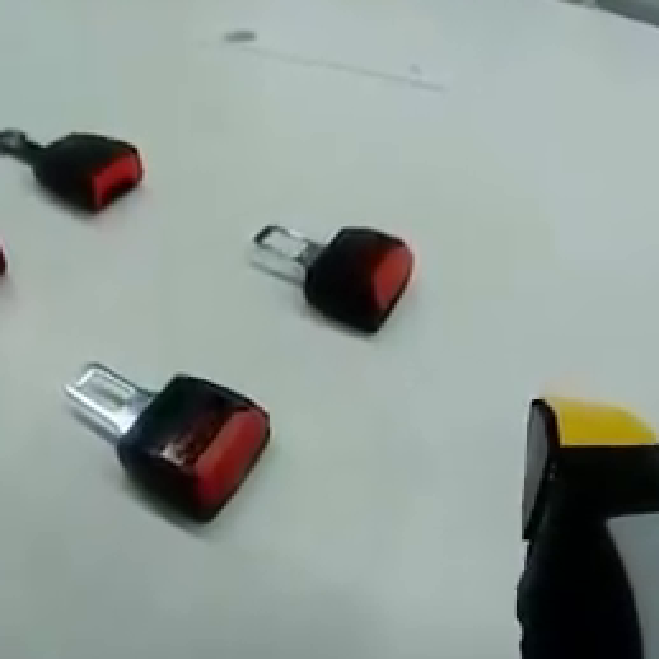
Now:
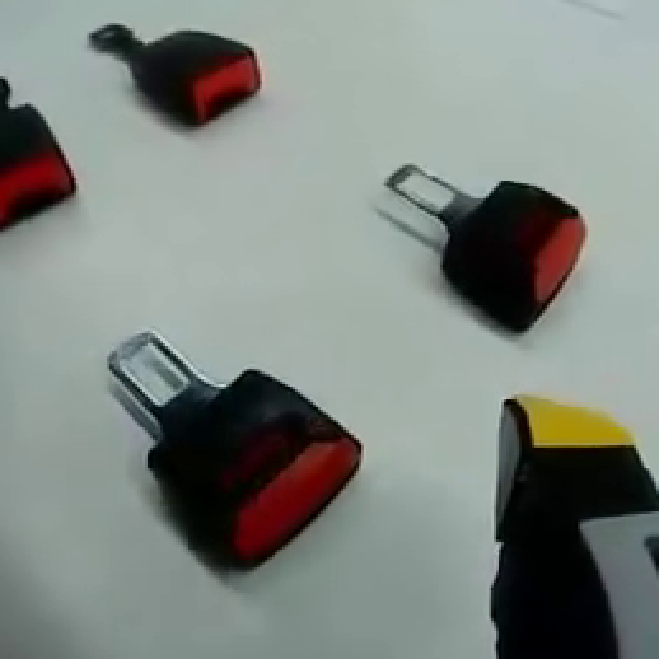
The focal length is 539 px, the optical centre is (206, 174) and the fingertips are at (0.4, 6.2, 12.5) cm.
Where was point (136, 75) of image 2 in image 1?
[36, 172]
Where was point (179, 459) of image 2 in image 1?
[140, 446]
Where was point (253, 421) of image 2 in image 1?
[189, 408]
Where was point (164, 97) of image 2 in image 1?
[65, 190]
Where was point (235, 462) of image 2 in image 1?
[181, 438]
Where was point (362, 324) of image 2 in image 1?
[251, 342]
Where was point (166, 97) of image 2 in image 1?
[67, 190]
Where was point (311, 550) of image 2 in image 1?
[247, 500]
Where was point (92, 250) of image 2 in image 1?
[29, 315]
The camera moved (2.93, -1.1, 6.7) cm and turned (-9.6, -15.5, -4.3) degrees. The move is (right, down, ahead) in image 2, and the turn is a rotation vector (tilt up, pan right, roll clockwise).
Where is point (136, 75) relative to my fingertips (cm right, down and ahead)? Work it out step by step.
Match in image 1: (36, 172)
Lens distortion: too large to triangulate
Depth by eye ≈ 32.3 cm
Right of the camera ≈ -4.3 cm
Down from the camera ≈ -6.1 cm
From the fingertips = (right, down, depth) - fingertips = (-4.3, -6.1, 32.3) - (0.4, 6.2, 12.5) = (-4.7, -12.3, 19.8) cm
Between the fingers? no
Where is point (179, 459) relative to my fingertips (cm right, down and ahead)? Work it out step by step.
Match in image 1: (140, 446)
Lens distortion: large, but it has little effect on this depth
With the camera's turn undone = (140, 446) rotated by (9.6, 15.5, 4.3) degrees = (271, 340)
Disparity in y = 340 - 459 = -119 px
Pixels from centre = 340 - 174 = 166 px
Depth = (focal length × move down - pixels from centre × move ahead) / disparity = (539 × (-1.1) - 166 × 6.7) / (-119) = (-592.9 - 1112.2) / (-119) = -1705.1 / (-119) = 14.3 cm
Right of the camera ≈ -0.8 cm
Down from the camera ≈ 8.4 cm
From the fingertips = (right, down, depth) - fingertips = (-0.8, 8.4, 14.3) - (0.4, 6.2, 12.5) = (-1.2, 2.2, 1.8) cm
Between the fingers? no
